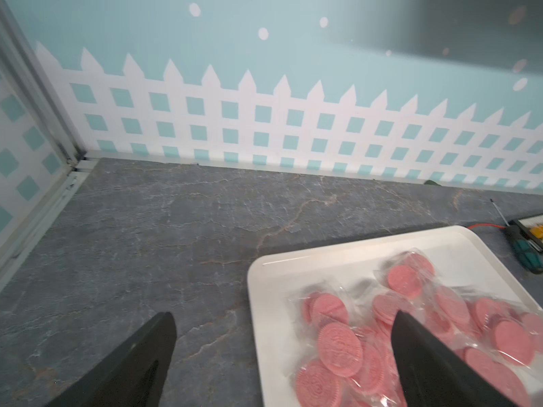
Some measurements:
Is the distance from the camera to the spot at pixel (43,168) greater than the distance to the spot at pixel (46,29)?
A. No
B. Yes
B

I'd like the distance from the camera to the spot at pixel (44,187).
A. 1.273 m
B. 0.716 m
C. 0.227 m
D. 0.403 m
D

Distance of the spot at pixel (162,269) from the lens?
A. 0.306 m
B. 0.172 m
A

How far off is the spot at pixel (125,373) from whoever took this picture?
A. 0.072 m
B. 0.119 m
A

